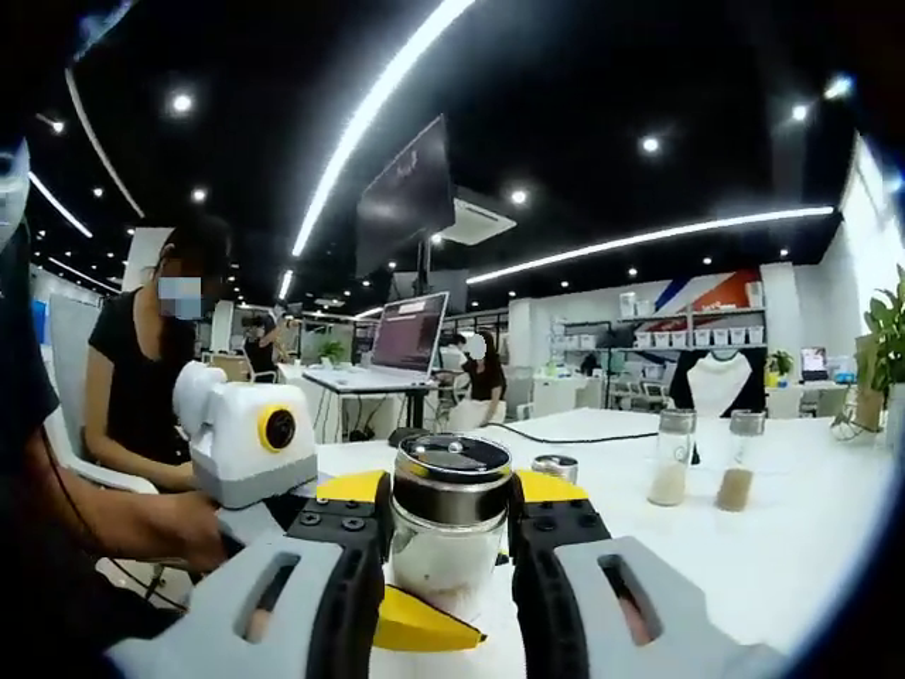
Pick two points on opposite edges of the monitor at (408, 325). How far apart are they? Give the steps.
Real size ≈ 21.7 cm
Opposite edges: (402, 369), (413, 299)
Apparent size = √((413 − 402)² + (369 − 299)²) = 71 px
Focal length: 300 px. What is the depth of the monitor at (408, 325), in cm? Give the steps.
Distance from the camera = focal length × real size / apparent size = 300 × 21.7 / 71 = 91.7 cm
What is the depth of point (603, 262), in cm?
475.5
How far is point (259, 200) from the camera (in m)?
2.99
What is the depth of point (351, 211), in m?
3.51
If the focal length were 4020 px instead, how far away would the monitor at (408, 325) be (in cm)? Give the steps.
Distance from the camera = focal length × real size / apparent size = 4020 × 21.7 / 71 = 1228.6 cm
